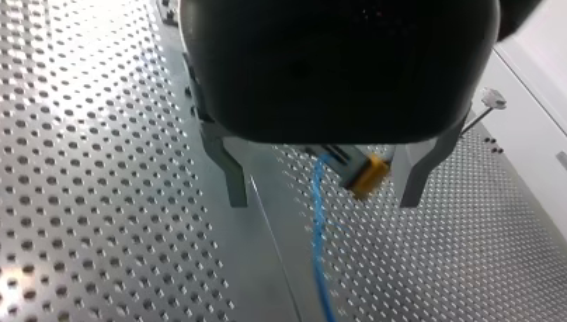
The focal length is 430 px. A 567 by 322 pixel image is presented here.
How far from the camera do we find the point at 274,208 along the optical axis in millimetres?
475

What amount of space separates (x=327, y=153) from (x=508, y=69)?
138.8 cm

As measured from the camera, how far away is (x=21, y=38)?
0.44m

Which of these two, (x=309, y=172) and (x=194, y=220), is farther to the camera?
(x=309, y=172)

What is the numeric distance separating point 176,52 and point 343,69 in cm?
51.7

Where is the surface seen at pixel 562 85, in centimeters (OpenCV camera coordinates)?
(85.8, -23.3, 130.7)

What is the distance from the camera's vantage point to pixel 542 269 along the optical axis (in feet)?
2.37

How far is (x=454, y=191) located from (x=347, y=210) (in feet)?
0.91

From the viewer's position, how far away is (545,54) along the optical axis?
133.6cm

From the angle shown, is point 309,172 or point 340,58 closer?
point 340,58

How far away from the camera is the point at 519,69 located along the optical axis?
1.41 m

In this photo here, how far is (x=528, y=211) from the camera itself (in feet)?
2.75

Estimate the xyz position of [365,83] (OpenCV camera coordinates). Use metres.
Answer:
(0.015, -0.014, 0.079)

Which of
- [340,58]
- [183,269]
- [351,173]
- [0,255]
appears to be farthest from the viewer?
[183,269]

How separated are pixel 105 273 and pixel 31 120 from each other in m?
0.16

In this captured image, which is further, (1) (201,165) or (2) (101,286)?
(1) (201,165)

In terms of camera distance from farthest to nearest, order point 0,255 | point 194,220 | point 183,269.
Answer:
point 194,220
point 183,269
point 0,255

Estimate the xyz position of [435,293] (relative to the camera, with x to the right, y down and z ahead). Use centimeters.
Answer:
(19.3, 16.7, 53.2)

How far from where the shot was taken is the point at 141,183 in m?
0.40

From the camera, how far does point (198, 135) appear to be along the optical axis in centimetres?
48.4

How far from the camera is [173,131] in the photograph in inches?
18.40

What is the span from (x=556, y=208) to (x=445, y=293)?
3.088ft

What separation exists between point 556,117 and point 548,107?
0.04m
